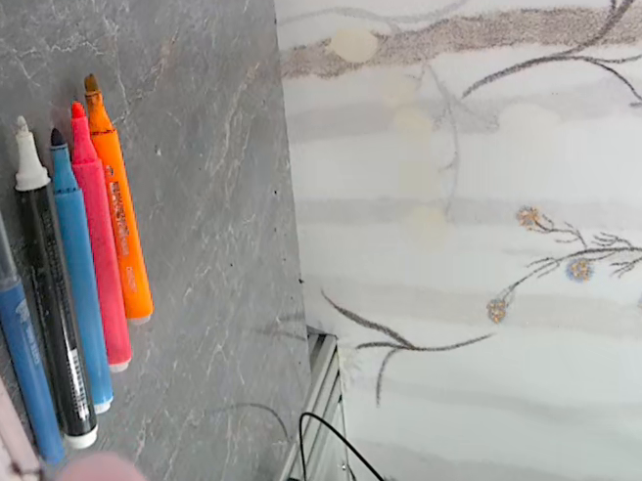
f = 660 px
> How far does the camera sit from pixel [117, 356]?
~11.7 in.
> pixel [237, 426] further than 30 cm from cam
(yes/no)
Yes.
